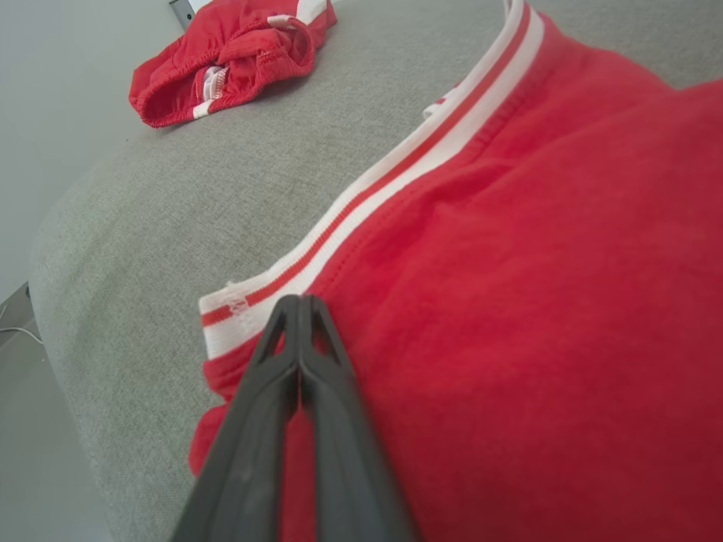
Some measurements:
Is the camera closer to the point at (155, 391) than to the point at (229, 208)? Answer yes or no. Yes
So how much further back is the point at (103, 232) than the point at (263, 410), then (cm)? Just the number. 18.5
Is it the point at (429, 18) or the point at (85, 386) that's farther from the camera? point at (429, 18)
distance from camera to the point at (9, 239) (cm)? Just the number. 73.0
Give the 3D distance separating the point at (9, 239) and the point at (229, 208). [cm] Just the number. 86.6
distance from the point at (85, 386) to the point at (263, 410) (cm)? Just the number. 16.2
